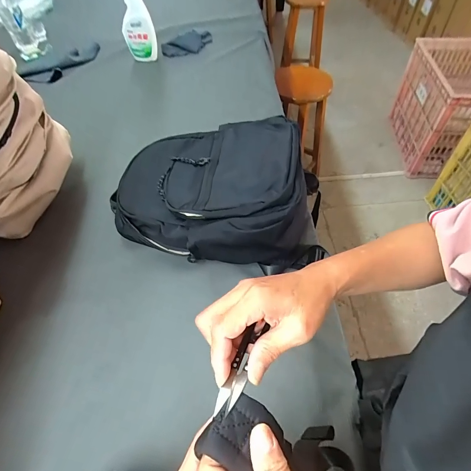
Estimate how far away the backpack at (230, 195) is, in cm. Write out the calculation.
Endpoints: (109, 199), (320, 197)
Real span: about 40.6 cm
Span in the image = sqrt((320 - 109)^2 + (199 - 197)^2) = 211 px
Focal length: about 300 px
Depth = focal length * real span / span in the image = 300 * 40.6 / 211 = 57.7 cm
